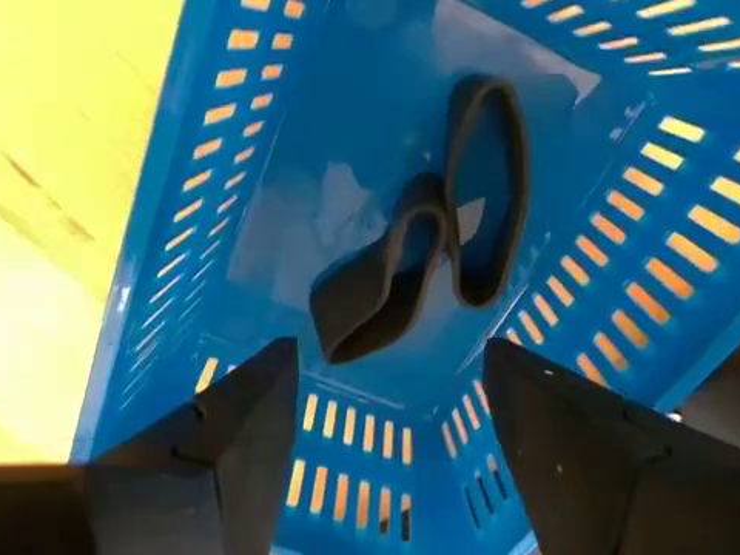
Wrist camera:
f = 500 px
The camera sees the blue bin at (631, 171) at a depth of 129 mm.
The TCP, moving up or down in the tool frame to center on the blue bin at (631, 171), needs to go 35 mm up.
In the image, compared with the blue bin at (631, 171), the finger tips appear lower.
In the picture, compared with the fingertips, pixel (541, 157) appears higher.
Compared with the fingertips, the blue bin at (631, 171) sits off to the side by 62 mm to the right.
